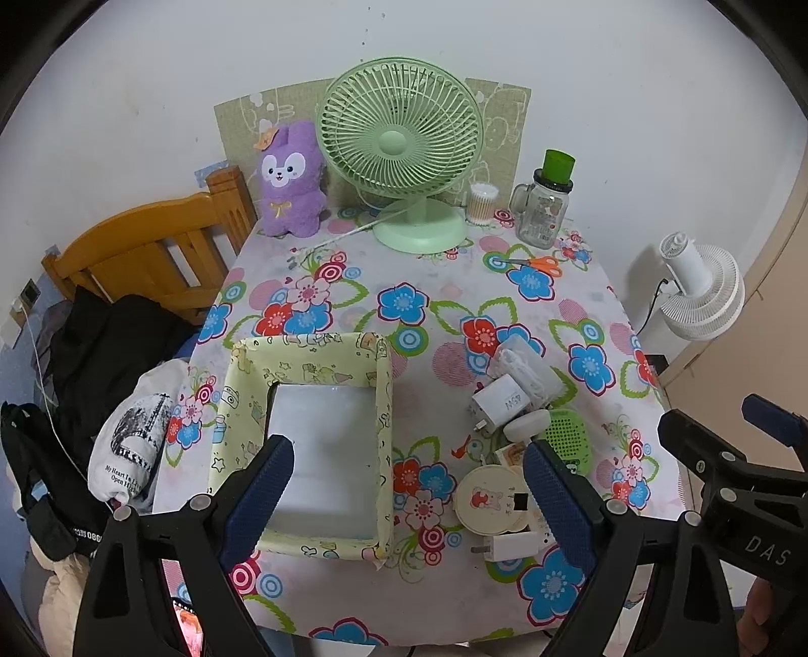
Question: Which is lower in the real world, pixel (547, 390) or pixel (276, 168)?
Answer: pixel (547, 390)

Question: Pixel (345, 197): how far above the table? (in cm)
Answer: 2.2 centimetres

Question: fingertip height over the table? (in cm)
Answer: 20.4 centimetres

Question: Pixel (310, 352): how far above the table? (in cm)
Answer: 8.1 centimetres

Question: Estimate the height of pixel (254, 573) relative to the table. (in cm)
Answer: 0.0 centimetres

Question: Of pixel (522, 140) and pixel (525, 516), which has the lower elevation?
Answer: pixel (525, 516)

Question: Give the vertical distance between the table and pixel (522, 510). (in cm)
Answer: 2.9 centimetres

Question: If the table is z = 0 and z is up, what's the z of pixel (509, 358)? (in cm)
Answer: 3.7 centimetres

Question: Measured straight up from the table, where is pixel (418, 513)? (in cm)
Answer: 0.0 centimetres

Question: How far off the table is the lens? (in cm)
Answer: 33.2 centimetres

